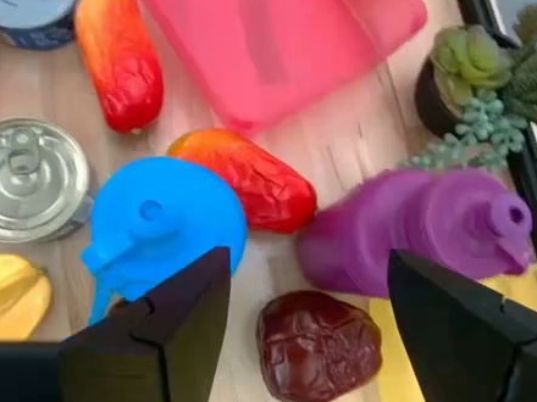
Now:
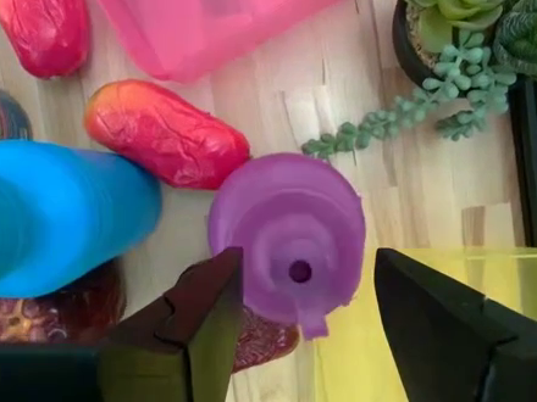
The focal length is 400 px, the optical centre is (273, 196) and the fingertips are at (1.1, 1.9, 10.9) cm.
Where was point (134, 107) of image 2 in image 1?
[222, 152]
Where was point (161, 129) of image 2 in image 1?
[247, 172]
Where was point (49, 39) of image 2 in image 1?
[138, 95]
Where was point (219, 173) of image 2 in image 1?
[296, 213]
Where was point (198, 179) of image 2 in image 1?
[276, 220]
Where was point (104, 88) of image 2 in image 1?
[186, 136]
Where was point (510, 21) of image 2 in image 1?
[519, 79]
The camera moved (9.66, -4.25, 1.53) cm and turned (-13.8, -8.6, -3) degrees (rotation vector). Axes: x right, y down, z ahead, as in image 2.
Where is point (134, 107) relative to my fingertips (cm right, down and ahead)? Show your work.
In image 1: (222, 152)
Lens distortion: small
Without the rotation = (222, 152) rotated by (13.8, 8.6, 3) degrees = (286, 49)
Disparity in x = 286 − 134 = 152 px
Pixels from centre = 286 − 273 = 13 px
Depth = (focal length × move right − pixels from centre × move ahead) ÷ disparity = (400 × 9.66 − 13 × 1.53) ÷ 152 = (3864 − 19.89) ÷ 152 = 3844.11 ÷ 152 = 25.3 cm
Right of the camera = (x − centre x) × depth ÷ focal length = (134 − 273) × 25.3 ÷ 400 = -8.8 cm
Down from the camera = (y − centre y) × depth ÷ focal length = (107 − 196) × 25.3 ÷ 400 = -5.6 cm
Offset = (right, down, depth) − fingertips = (-8.8, -5.6, 25.3) − (1.1, 1.9, 10.9) = (-9.9, -7.5, 14.4) cm
Between the fingers? no
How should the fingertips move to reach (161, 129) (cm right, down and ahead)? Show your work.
In image 1: (247, 172)
Lens distortion: small
Without the rotation = (247, 172) rotated by (13.8, 8.6, 3) degrees = (312, 72)
Disparity in x = 312 − 161 = 151 px
Pixels from centre = 312 − 273 = 39 px
Depth = (focal length × move right − pixels from centre × move ahead) ÷ disparity = (400 × 9.66 − 39 × 1.53) ÷ 151 = (3864 − 59.67) ÷ 151 = 3804.33 ÷ 151 = 25.2 cm
Right of the camera = (x − centre x) × depth ÷ focal length = (161 − 273) × 25.2 ÷ 400 = -7.1 cm
Down from the camera = (y − centre y) × depth ÷ focal length = (129 − 196) × 25.2 ÷ 400 = -4.2 cm
Offset = (right, down, depth) − fingertips = (-7.1, -4.2, 25.2) − (1.1, 1.9, 10.9) = (-8.2, -6.1, 14.3) cm
Between the fingers? no
